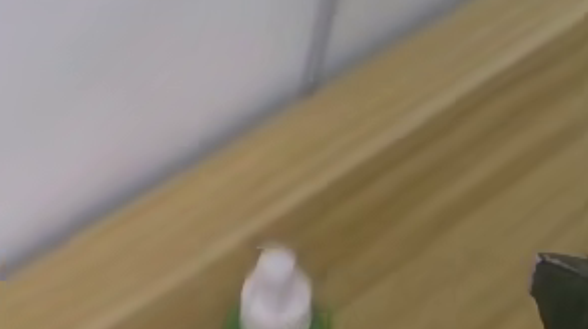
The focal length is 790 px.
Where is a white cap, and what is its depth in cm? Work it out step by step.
Pixel: (275, 311)
Edge pixels: (241, 298), (310, 298)
Span in the image = 310 - 241 = 69 px
Real span ~ 2.5 cm
Distance from the camera = focal length * real span / span in the image = 790 * 2.5 / 69 = 28.6 cm
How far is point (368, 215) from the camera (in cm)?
38.3
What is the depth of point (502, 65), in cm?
43.5
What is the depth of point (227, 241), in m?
0.383
